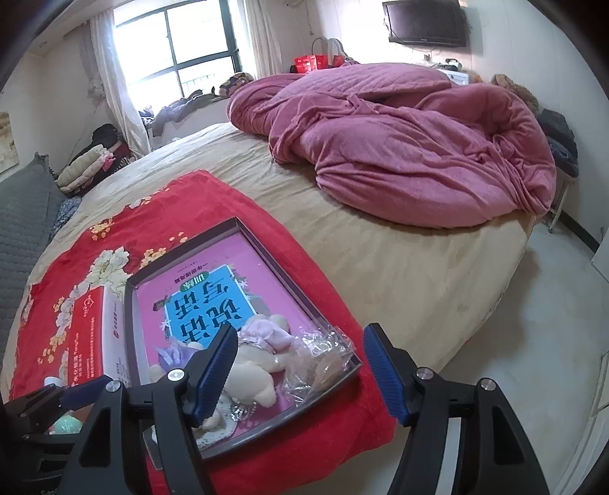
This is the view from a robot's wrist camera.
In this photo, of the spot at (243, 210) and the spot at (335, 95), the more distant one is the spot at (335, 95).
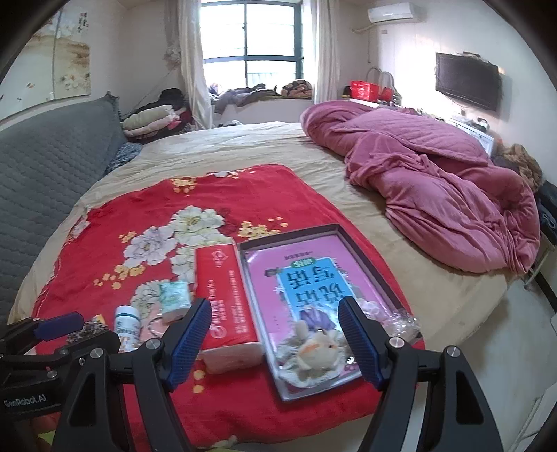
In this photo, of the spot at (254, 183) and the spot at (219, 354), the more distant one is the spot at (254, 183).
